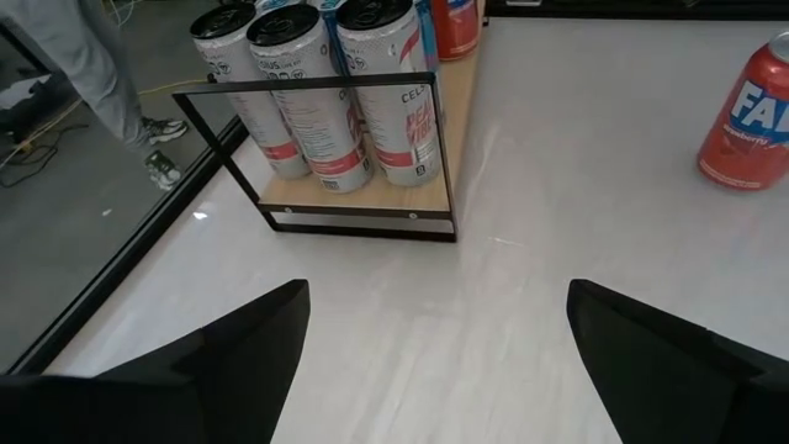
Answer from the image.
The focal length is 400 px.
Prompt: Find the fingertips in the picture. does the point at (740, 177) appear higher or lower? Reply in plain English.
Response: The point at (740, 177) is higher in the picture.

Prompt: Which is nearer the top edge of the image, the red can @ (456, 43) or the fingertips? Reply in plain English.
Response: The red can @ (456, 43) is nearer the top of the image than the fingertips.

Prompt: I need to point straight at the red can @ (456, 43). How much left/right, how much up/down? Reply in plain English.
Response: Centering the claw on the red can @ (456, 43) means moving it 2 in right and 4 in up.

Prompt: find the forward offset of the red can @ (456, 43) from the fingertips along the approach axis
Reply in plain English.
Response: In the pointing direction, the distance still to close between the jaws and the red can @ (456, 43) is 16 in.

